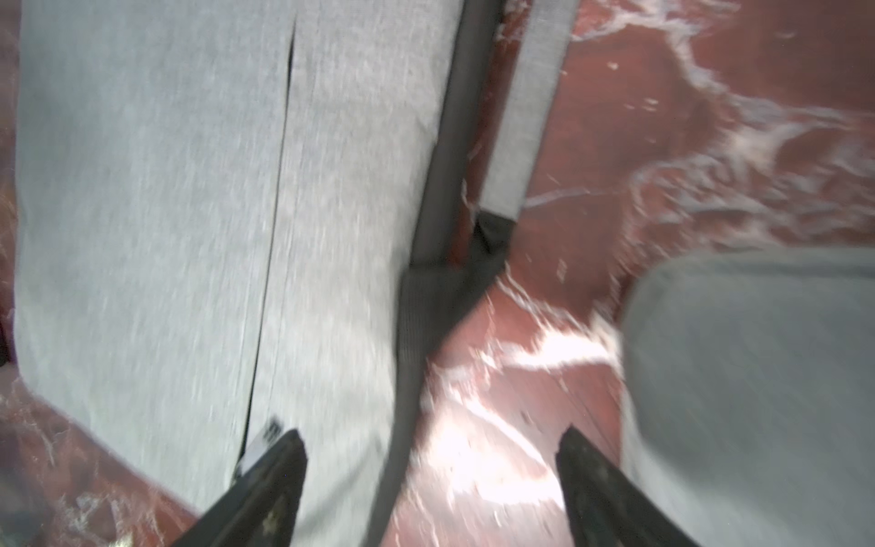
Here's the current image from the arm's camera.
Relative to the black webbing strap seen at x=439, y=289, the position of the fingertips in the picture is lower.
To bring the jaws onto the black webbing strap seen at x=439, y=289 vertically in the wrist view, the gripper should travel 2.4 cm up.
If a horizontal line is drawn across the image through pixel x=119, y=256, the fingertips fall below it.
